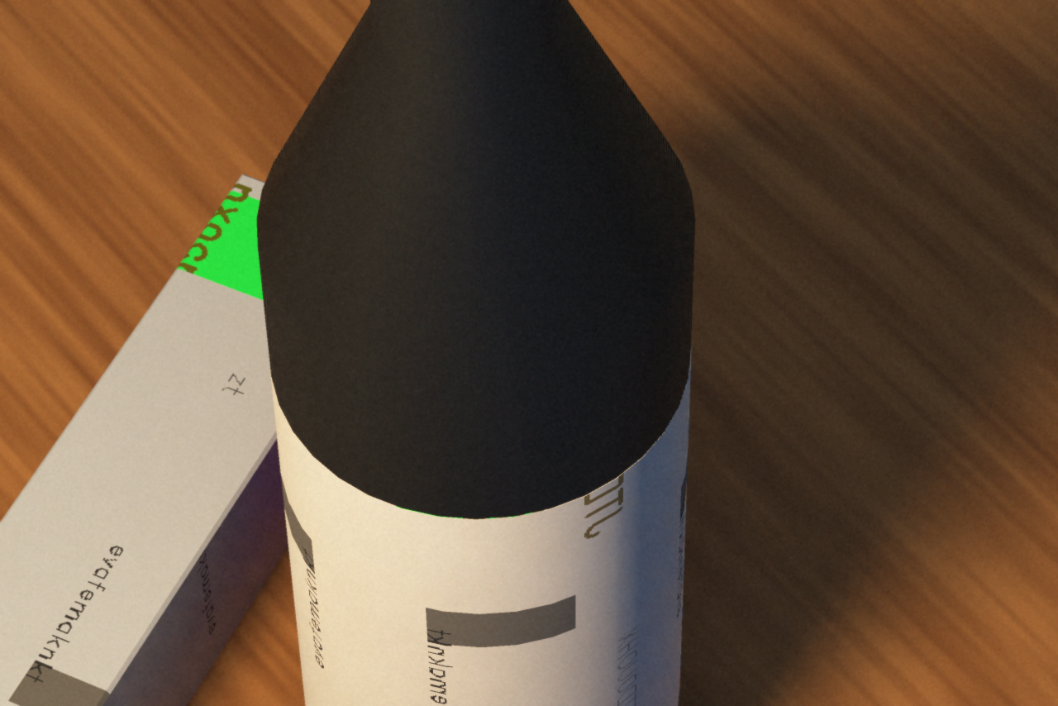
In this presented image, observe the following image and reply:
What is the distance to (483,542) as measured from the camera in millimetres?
673

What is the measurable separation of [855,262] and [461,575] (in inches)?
9.48

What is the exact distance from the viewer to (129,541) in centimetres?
79.9

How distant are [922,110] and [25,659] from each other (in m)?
0.274

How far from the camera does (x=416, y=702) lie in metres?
0.717

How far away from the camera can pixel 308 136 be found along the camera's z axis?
0.643 metres

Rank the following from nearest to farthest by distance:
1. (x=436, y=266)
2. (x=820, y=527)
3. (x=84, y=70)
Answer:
(x=436, y=266), (x=820, y=527), (x=84, y=70)

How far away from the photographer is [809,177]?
0.913 meters

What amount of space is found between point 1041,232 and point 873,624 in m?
0.120

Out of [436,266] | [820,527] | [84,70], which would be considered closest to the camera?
[436,266]

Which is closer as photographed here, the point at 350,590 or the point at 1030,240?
the point at 350,590

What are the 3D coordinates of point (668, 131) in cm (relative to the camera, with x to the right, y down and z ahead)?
(3.4, -5.3, 92.3)

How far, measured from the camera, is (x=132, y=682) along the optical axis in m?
0.786

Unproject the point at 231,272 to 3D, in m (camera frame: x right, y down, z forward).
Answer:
(-0.066, -0.018, 0.844)

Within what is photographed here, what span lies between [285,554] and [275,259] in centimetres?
20.4

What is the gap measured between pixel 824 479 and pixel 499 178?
254 millimetres

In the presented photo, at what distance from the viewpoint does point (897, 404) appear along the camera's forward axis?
87.0 centimetres

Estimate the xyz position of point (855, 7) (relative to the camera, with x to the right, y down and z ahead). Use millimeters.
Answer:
(81, -86, 947)

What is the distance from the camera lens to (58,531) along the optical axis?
31.52 inches

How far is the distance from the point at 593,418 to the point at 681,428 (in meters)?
0.040

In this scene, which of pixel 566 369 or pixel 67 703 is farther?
pixel 67 703

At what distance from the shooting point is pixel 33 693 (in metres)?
0.776
